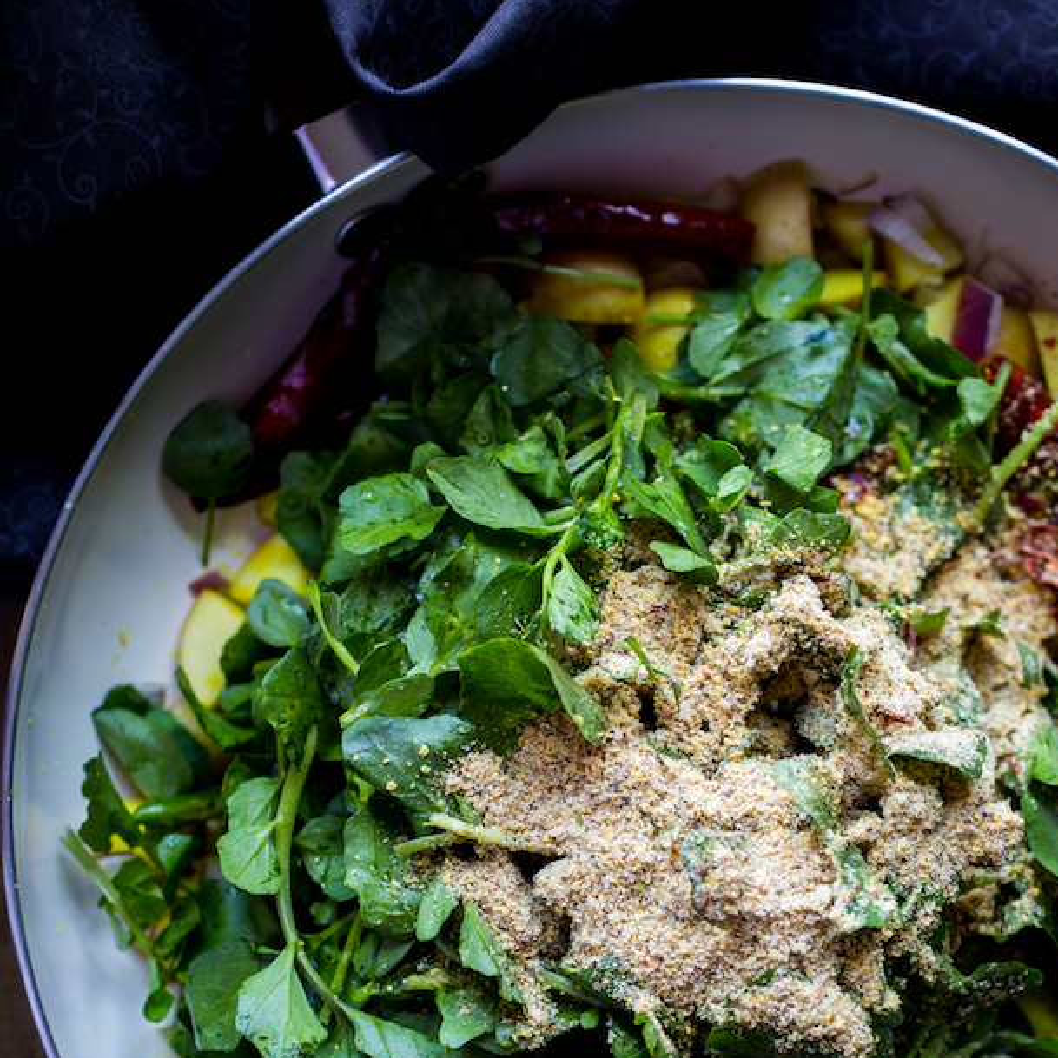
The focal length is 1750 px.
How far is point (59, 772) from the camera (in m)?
0.374
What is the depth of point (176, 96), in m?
0.365
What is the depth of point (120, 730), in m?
0.370
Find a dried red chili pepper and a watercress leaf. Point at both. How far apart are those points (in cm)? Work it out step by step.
Dried red chili pepper: at (619, 219), depth ≈ 37.4 cm
Watercress leaf: at (522, 688), depth ≈ 32.3 cm
Offset across the image ≈ 10.4 cm
Depth offset = 37.4 - 32.3 = 5.1 cm
Total distance = √(offset across the image² + depth offset²) = √(10.4² + 5.1²) = 11.6 cm
